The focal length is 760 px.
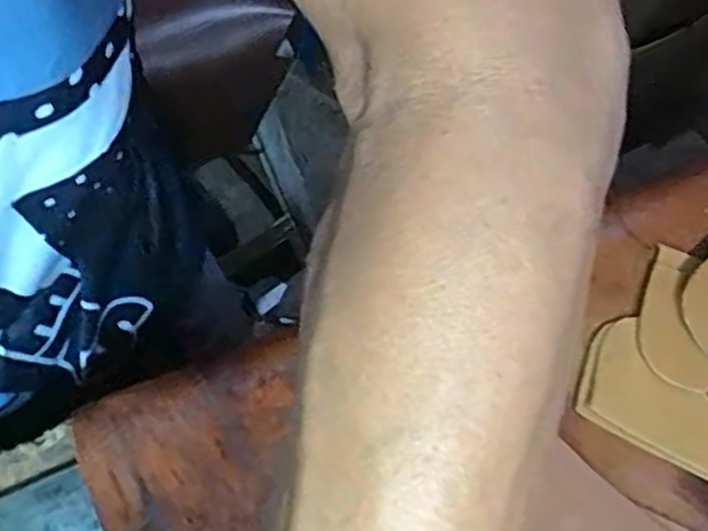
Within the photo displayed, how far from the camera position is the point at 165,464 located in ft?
1.160

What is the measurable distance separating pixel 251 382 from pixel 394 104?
236 mm

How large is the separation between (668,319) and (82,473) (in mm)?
283

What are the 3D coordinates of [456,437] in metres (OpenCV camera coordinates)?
(0.020, 0.032, 0.148)

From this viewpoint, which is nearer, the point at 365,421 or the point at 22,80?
the point at 365,421

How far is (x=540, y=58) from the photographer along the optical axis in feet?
0.501

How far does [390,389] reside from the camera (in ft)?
0.495

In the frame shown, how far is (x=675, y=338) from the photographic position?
37.5 cm

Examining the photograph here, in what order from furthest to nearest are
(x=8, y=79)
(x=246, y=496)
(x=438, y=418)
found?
(x=246, y=496) > (x=8, y=79) > (x=438, y=418)

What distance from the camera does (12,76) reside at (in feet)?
0.717

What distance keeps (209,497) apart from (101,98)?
182mm

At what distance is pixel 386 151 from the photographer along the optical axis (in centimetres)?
16.0

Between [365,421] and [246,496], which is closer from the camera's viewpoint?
[365,421]

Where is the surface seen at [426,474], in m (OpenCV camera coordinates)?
(0.014, 0.039, 0.148)

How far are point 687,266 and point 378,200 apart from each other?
280 mm

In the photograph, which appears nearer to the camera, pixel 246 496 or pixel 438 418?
pixel 438 418

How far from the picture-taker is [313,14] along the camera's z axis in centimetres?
16.1

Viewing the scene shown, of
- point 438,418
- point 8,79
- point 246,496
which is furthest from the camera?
point 246,496

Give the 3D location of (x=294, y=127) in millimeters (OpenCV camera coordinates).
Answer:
(-96, -227, 1222)

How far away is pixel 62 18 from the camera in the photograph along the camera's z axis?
8.42 inches

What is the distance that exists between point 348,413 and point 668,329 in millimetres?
271

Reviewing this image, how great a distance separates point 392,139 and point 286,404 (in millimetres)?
228

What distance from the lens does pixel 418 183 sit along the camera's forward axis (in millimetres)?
153
